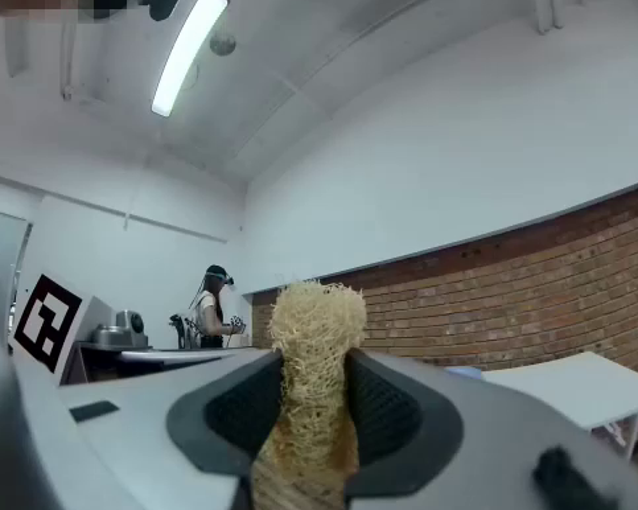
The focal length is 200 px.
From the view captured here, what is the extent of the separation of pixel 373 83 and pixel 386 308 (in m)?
2.092

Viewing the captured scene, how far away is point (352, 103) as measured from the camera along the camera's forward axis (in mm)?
1731

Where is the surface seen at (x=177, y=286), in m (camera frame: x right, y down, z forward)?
(-1.520, 0.340, 1.865)

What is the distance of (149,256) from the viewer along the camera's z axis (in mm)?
1711

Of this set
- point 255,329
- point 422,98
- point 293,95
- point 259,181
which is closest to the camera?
point 422,98

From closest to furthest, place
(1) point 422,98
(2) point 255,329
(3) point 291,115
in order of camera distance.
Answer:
(1) point 422,98, (3) point 291,115, (2) point 255,329

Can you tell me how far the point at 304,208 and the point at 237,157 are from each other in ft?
4.604

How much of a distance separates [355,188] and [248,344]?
2.103m

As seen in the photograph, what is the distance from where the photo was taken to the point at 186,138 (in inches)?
79.85

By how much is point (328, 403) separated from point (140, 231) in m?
2.494

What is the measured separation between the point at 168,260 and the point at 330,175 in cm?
191.9

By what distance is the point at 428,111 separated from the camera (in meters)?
1.176

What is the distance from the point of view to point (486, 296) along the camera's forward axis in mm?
910

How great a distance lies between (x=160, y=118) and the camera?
5.523ft

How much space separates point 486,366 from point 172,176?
11.252ft

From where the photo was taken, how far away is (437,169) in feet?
3.586

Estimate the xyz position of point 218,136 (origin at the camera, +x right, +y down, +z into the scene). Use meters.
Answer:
(-1.245, -1.473, 2.100)

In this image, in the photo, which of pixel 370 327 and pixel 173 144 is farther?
pixel 173 144

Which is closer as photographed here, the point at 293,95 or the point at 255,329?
the point at 293,95

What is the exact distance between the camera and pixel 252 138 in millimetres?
2148

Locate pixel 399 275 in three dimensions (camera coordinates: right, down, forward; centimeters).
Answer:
(54.2, 13.9, 128.9)

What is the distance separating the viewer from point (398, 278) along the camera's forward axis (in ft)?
4.242

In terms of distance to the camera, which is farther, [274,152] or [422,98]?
[274,152]
